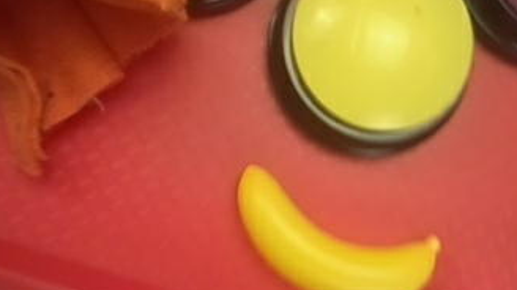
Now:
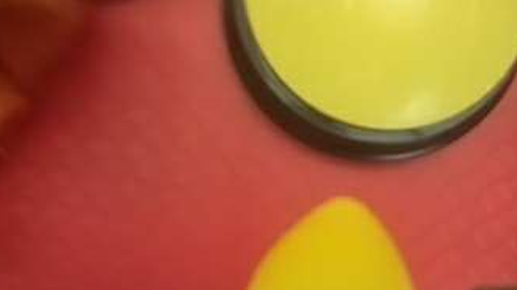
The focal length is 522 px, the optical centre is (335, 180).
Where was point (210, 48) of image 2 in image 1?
[252, 64]
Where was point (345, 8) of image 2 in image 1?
[352, 50]
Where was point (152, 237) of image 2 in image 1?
[190, 189]
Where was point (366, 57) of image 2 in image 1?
[361, 82]
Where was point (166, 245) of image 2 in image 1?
[199, 196]
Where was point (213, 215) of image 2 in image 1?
[236, 179]
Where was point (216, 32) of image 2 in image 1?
[258, 54]
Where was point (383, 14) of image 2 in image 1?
[375, 58]
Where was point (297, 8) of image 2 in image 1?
[322, 46]
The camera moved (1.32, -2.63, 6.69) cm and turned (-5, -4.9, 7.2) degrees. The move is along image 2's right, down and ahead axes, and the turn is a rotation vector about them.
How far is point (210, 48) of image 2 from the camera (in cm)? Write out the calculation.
In image 1: (252, 64)
Lens distortion: small
Without the rotation = (252, 64) rotated by (5, 4.9, -7.2) degrees = (279, 26)
Shift in x = 279 - 210 = 69 px
Pixels from centre = 279 - 335 = -56 px
Depth = (focal length * move right - pixels from centre * move ahead) / shift = (522 * 1.32 - (-56) * 6.69) / 69 = (689.04 - (-374.64)) / 69 = 1063.68 / 69 = 15.4 cm
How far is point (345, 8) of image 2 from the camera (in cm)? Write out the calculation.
In image 1: (352, 50)
Lens distortion: small
Without the rotation = (352, 50) rotated by (5, 4.9, -7.2) degrees = (378, -4)
Shift in x = 378 - 345 = 33 px
Pixels from centre = 378 - 335 = 43 px
Depth = (focal length * move right - pixels from centre * move ahead) / shift = (522 * 1.32 - 43 * 6.69) / 33 = (689.04 - 287.67) / 33 = 401.37 / 33 = 12.2 cm
